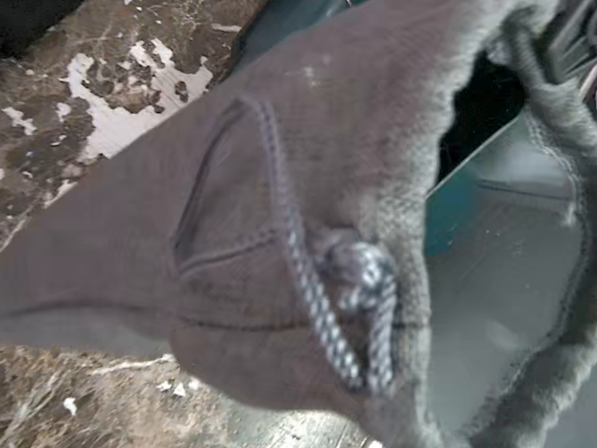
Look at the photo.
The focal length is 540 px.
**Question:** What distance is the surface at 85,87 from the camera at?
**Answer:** About 41 centimeters.

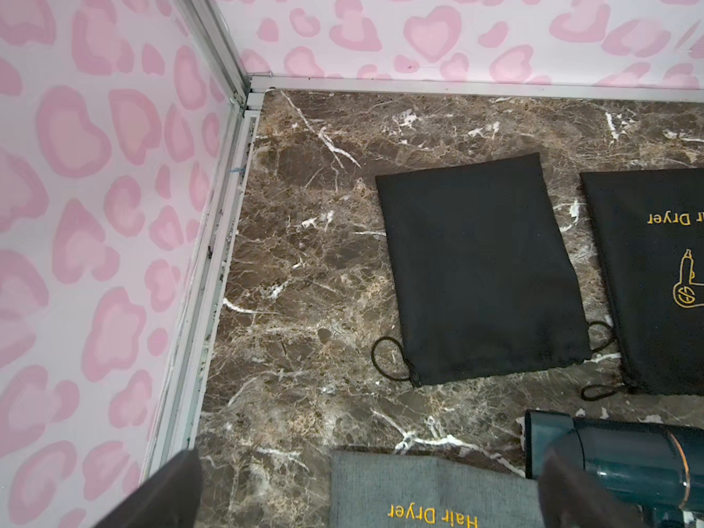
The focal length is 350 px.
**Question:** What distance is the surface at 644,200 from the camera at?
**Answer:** About 40 centimeters.

